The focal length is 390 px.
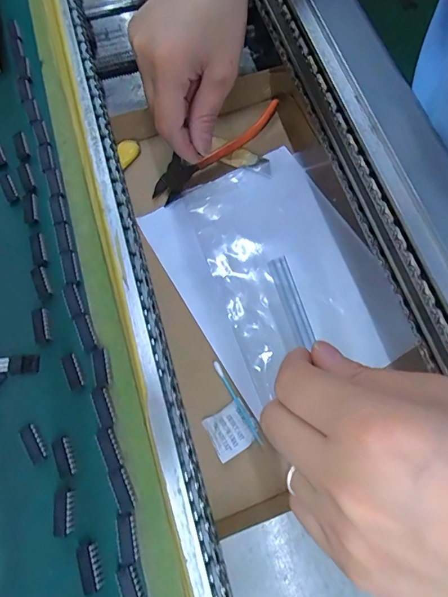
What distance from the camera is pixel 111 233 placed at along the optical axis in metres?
0.234

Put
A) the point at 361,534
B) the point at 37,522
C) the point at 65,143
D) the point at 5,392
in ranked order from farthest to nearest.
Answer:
1. the point at 65,143
2. the point at 5,392
3. the point at 37,522
4. the point at 361,534

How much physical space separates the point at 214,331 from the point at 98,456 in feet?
0.503

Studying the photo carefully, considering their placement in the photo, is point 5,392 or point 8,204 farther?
point 8,204

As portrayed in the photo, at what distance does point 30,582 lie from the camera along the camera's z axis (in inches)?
6.94

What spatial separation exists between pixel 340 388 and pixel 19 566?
0.555ft

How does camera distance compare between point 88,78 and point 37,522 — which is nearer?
point 37,522

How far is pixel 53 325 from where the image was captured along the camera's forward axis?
0.209 m

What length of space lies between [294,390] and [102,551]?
114mm

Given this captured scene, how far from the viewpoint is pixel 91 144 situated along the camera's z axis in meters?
0.257

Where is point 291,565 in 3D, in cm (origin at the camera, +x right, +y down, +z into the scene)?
(4.8, 18.9, 27.2)

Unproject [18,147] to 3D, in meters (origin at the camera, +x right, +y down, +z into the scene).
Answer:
(-0.132, -0.097, 0.247)

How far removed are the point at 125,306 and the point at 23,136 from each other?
131mm

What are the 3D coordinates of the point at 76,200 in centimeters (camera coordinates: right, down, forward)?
(-8.9, -5.9, 23.2)

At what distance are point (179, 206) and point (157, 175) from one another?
0.180 feet

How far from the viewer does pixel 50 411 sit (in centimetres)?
19.4

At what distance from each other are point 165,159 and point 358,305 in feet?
0.783

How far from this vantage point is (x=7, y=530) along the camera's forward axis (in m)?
0.182

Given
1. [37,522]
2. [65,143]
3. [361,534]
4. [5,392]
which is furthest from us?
[65,143]

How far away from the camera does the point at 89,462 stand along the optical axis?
183 mm

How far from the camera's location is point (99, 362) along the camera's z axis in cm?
19.7

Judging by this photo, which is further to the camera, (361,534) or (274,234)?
(274,234)

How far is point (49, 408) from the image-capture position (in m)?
0.195
